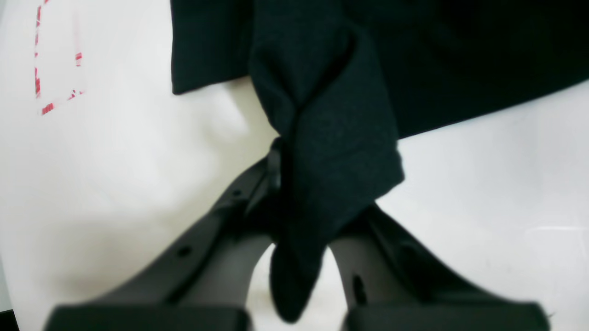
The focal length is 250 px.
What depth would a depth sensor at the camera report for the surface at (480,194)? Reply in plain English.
The surface at (480,194) has a depth from the camera of 0.119 m.
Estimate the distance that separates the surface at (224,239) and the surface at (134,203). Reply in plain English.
The 3D distance between the surface at (224,239) and the surface at (134,203) comes to 0.192 m.
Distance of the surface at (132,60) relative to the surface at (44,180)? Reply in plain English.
The straight-line distance between the surface at (44,180) and the surface at (132,60) is 0.182 m.
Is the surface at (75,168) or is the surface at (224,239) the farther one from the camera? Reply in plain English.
As for the surface at (75,168) and the surface at (224,239), the farther away is the surface at (75,168).
